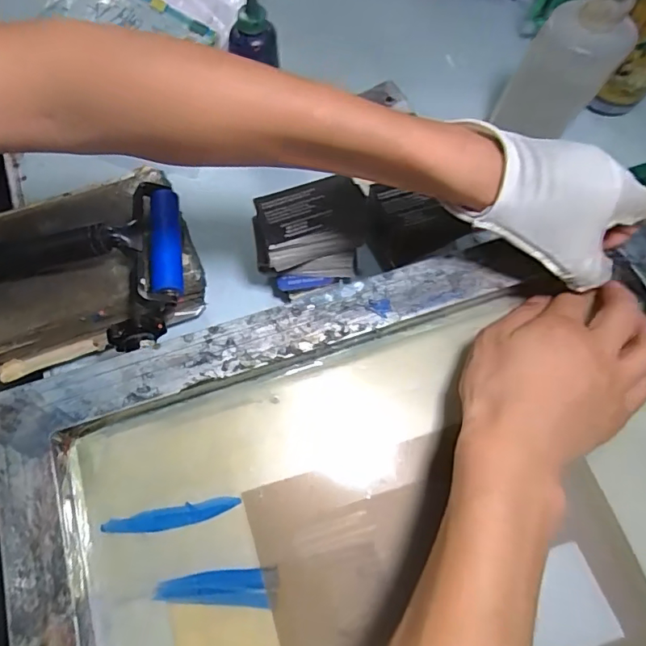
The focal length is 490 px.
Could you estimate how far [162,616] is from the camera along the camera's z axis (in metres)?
0.300

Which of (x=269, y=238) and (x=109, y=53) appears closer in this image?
(x=109, y=53)

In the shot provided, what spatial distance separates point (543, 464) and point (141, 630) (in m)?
0.249

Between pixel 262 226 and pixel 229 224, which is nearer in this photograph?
pixel 262 226

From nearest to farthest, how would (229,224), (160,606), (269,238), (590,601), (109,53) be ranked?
(109,53), (160,606), (590,601), (269,238), (229,224)

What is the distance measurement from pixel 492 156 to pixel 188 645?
1.135 ft

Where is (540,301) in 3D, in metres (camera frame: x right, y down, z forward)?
(0.151, -0.018, 0.383)

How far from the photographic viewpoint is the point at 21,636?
263mm

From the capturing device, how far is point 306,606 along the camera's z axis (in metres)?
0.312

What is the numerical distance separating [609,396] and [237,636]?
269 mm

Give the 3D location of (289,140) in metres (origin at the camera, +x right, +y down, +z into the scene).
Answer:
(-0.021, -0.109, 0.285)

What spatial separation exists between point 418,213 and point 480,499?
0.842ft

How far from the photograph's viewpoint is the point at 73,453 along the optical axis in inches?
12.66

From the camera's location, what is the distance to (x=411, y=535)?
334 mm

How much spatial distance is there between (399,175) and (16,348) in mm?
351

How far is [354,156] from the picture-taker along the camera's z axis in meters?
0.298

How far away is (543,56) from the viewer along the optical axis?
47.7 cm

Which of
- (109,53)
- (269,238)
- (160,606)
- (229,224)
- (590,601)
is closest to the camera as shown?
(109,53)

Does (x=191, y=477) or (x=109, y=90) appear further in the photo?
(x=191, y=477)

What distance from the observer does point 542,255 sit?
0.342 m

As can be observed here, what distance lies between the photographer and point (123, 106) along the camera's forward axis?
251 millimetres

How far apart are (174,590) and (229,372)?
0.447ft

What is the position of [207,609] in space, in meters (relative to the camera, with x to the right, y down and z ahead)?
(-0.072, 0.172, 0.305)
